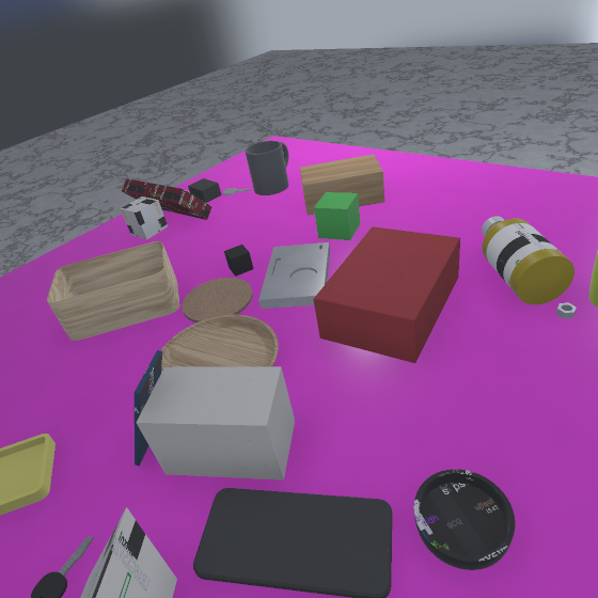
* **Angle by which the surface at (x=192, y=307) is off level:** 0°
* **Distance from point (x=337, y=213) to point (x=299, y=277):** 5 inches
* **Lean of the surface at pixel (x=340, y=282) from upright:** 90°
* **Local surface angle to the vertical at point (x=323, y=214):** 2°
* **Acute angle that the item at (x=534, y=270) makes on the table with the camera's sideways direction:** 84°
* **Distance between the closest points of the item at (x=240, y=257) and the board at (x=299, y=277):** 1 inch
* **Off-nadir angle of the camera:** 54°
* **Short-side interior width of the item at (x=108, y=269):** 3 inches
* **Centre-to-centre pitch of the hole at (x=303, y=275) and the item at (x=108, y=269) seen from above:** 10 inches
